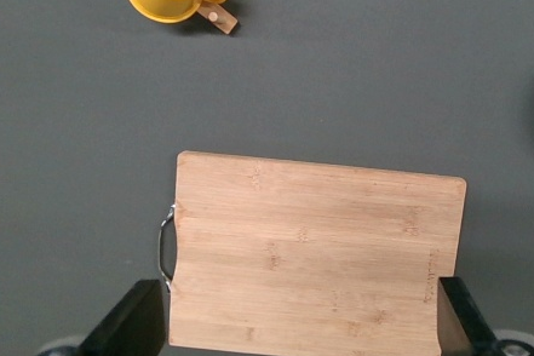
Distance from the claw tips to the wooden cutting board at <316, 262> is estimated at 39.3 cm.
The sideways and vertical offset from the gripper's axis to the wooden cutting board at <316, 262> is 0.8 cm left and 12.4 cm down.
